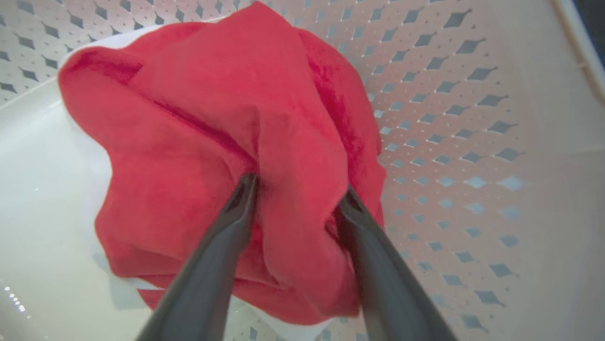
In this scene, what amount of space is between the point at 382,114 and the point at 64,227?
0.649 feet

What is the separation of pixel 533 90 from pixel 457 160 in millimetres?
38

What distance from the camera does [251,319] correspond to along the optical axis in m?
0.134

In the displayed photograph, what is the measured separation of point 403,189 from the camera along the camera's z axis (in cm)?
12.8

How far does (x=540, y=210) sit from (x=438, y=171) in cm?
4.0

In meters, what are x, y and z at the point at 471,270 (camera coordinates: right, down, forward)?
(0.070, 0.044, 0.093)

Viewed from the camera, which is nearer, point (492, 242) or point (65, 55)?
point (492, 242)

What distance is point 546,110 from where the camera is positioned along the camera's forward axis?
71 millimetres

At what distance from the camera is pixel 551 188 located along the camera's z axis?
0.244 ft

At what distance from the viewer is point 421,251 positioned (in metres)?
0.114

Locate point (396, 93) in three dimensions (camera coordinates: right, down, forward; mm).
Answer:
(47, -34, 113)

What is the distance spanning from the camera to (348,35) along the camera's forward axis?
4.58 inches

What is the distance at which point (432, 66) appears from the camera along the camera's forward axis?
3.71 inches

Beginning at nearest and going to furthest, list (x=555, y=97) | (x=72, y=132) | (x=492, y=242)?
(x=555, y=97), (x=492, y=242), (x=72, y=132)

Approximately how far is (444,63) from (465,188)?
5.4cm

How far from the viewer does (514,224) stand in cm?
8.5

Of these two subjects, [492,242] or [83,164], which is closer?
[492,242]

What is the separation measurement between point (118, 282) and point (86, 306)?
22 millimetres

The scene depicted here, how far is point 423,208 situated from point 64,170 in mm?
206

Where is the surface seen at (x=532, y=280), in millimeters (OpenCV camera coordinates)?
(80, 41, 75)

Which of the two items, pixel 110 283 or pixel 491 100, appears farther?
pixel 110 283

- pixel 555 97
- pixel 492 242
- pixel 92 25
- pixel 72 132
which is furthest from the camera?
pixel 72 132

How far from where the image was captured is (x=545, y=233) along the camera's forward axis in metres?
0.075
